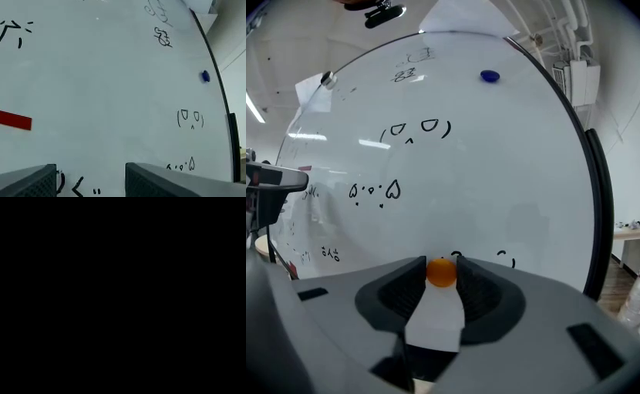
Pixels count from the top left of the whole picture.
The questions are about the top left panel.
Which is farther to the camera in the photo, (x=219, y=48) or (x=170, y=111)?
(x=219, y=48)

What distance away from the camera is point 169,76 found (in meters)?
0.237

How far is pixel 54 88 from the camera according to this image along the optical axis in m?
0.118

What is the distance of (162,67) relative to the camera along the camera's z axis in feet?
0.765

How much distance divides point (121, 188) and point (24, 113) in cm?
12.0

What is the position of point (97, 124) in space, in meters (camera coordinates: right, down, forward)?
(-0.024, 0.026, 0.136)

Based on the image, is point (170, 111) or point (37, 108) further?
point (170, 111)

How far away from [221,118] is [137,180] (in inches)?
14.14

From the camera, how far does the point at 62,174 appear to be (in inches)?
4.10

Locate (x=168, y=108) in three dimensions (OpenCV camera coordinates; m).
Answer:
(0.067, 0.015, 0.212)

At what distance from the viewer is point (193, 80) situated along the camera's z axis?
0.964 feet

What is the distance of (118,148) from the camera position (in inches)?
5.65

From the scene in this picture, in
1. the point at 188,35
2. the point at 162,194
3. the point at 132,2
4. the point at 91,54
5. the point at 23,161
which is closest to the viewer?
the point at 162,194

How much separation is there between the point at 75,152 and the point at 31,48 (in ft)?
0.354

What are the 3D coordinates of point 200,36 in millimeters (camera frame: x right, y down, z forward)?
(260, -199, 437)

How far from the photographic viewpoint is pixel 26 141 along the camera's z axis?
0.093 m

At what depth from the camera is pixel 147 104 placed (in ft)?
0.613

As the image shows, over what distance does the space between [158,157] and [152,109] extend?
6.1 cm

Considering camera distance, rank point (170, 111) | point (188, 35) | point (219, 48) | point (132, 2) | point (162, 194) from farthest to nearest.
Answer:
point (219, 48)
point (188, 35)
point (132, 2)
point (170, 111)
point (162, 194)

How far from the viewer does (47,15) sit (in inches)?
5.20

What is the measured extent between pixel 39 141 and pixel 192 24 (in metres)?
0.529

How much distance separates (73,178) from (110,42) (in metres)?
0.160

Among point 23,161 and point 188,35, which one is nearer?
point 23,161
